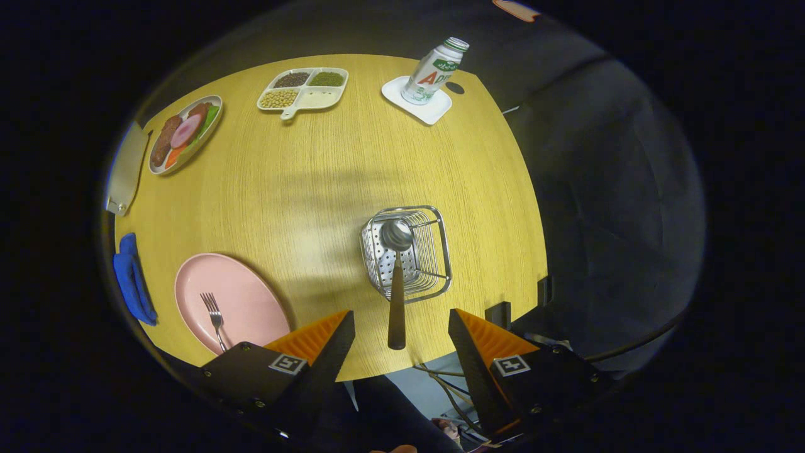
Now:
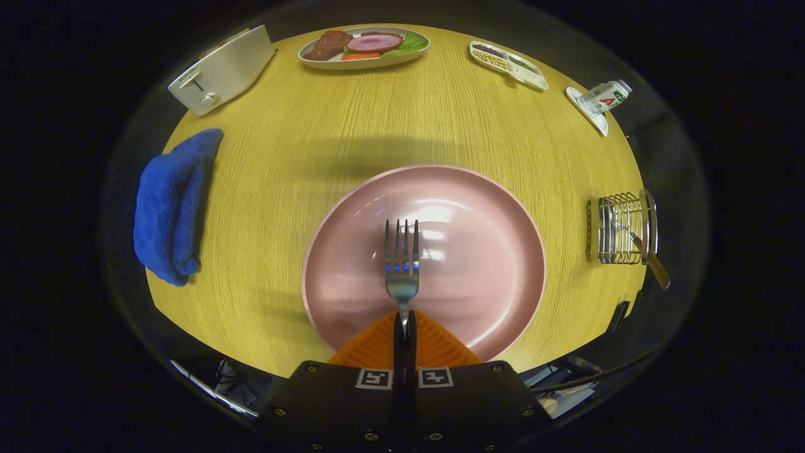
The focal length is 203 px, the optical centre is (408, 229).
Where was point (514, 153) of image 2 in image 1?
[260, 213]
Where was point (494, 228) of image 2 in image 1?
[242, 282]
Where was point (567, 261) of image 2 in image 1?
[332, 293]
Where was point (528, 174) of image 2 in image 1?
[271, 228]
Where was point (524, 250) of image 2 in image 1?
[264, 294]
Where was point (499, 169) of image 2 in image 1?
[247, 234]
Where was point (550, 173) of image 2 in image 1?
[298, 217]
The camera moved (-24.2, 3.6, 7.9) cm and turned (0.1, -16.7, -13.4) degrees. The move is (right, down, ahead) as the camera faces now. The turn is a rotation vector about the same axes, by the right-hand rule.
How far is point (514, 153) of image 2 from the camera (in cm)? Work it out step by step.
In image 1: (260, 213)
Lens distortion: too large to triangulate
Estimated depth ~ 19.4 cm
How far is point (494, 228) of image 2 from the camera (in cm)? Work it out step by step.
In image 1: (242, 282)
Lens distortion: too large to triangulate
Estimated depth ~ 16.6 cm
